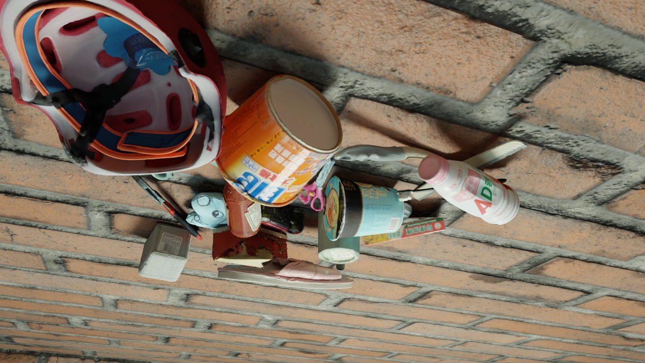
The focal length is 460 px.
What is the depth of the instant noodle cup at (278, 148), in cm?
60.3
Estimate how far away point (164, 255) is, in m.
0.973
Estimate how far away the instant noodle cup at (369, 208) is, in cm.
81.3
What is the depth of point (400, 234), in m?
0.886
